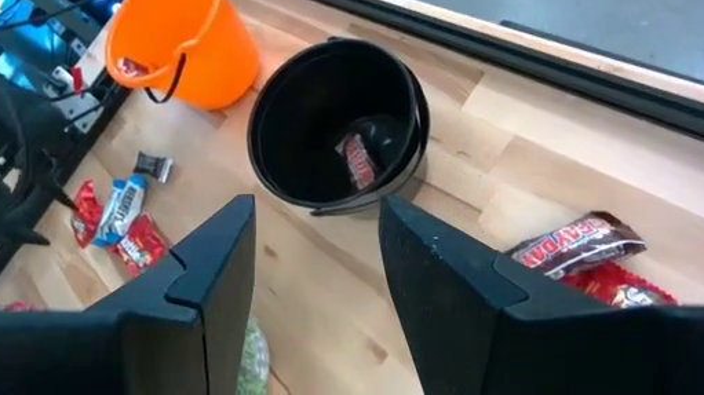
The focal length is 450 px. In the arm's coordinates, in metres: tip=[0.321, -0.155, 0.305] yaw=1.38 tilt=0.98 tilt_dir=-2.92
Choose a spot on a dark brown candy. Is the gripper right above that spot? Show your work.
Dark brown candy: at (594, 241)
Where the gripper would land: (506, 336)
Gap right in the image: about 0.074 m
Gap up in the image: about 0.057 m
Image right, in the arm's axes = (cos(yaw), sin(yaw)) = (cos(1.38), sin(1.38)) = (0.190, 0.982)
Image up, in the arm's axes = (-sin(yaw), cos(yaw)) = (-0.982, 0.190)
Move = gap right * image right + gap up * image up = 0.074 * (0.190, 0.982) + 0.057 * (-0.982, 0.190) = (-0.042, 0.083) m
Target = tip + move = (0.321, -0.155) + (-0.042, 0.083) = (0.279, -0.072) m
Length of the move = sqrt((-0.042)^2 + 0.083^2) = 0.093 m
Lined up (within 0.02 m)? 0.093 >= 0.02, so no
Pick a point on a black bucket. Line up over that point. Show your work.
Black bucket: at (342, 94)
Where the gripper would land: (506, 336)
Gap right in the image: about -0.092 m
Gap up in the image: about 0.218 m
Image right, in the arm's axes = (cos(yaw), sin(yaw)) = (cos(1.38), sin(1.38)) = (0.190, 0.982)
Image up, in the arm's axes = (-sin(yaw), cos(yaw)) = (-0.982, 0.190)
Move = gap right * image right + gap up * image up = -0.092 * (0.190, 0.982) + 0.218 * (-0.982, 0.190) = (-0.232, -0.049) m
Target = tip + move = (0.321, -0.155) + (-0.232, -0.049) = (0.089, -0.204) m
Length of the move = sqrt((-0.232)^2 + (-0.049)^2) = 0.237 m
Lined up before the move (within 0.02 m)? 0.237 >= 0.02, so no
